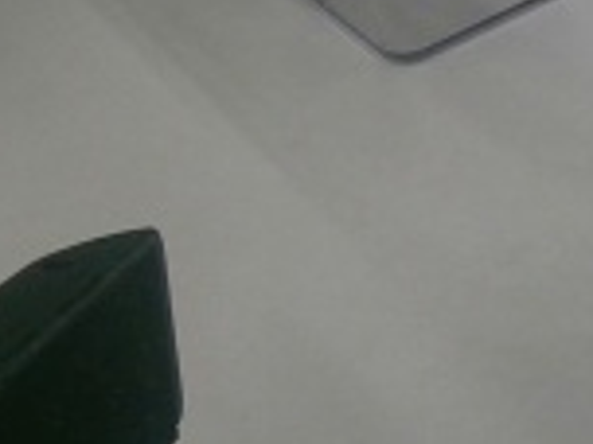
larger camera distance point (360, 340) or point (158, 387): point (360, 340)
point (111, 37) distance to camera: 0.25 m
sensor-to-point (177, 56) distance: 0.24 m
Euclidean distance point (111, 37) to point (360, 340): 0.14 m
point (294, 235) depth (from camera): 0.18 m
